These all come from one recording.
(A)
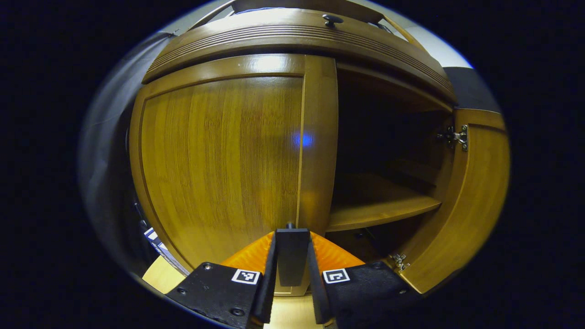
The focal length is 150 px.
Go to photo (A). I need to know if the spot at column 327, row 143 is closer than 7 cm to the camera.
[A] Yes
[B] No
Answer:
[B]
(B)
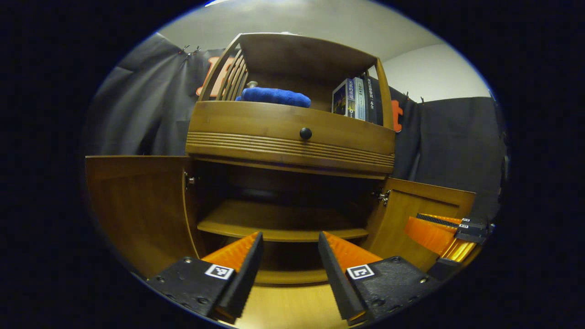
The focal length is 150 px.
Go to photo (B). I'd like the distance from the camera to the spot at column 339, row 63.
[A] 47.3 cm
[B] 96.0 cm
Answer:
[A]
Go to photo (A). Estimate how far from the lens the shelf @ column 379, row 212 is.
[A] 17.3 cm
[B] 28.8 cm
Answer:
[A]
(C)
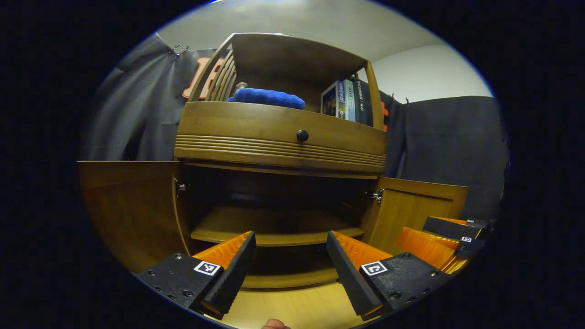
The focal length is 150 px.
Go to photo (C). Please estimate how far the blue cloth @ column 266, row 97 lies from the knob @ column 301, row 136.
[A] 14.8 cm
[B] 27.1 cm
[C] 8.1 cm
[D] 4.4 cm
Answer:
[A]
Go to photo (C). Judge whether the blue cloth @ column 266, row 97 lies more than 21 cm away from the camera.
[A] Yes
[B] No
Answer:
[A]
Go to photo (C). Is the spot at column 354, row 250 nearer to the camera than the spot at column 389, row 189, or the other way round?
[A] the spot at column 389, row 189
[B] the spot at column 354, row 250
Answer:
[B]
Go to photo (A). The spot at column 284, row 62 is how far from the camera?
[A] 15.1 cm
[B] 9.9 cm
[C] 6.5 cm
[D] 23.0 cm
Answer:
[B]
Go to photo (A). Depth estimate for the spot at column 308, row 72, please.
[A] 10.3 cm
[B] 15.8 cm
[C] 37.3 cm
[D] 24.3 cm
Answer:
[A]
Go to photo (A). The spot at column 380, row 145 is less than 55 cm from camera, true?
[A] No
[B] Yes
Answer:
[B]
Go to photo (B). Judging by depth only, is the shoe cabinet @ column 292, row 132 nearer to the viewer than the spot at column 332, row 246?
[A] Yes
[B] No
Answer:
[B]
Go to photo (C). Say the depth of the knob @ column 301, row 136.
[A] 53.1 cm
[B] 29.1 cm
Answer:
[B]
